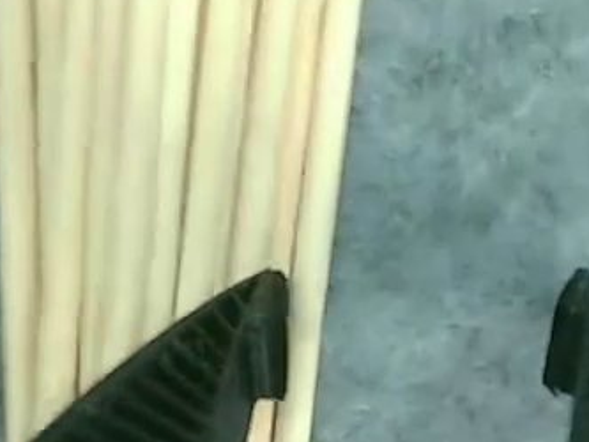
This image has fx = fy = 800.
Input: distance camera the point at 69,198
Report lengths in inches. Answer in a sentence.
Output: The distance between the lens and the point at 69,198 is 5 in.
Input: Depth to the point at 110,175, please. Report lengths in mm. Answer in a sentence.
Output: The distance between the lens and the point at 110,175 is 126 mm.
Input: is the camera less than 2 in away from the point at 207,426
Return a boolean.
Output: false
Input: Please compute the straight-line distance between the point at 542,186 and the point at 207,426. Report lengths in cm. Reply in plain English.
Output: Straight-line distance, the point at 542,186 to the point at 207,426: 7 cm.
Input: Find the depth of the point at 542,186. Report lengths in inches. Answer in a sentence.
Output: In this image, the depth of the point at 542,186 is roughly 5 in.
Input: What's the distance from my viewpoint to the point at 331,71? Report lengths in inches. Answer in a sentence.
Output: Along the camera's viewing axis, the point at 331,71 is 5 in out.
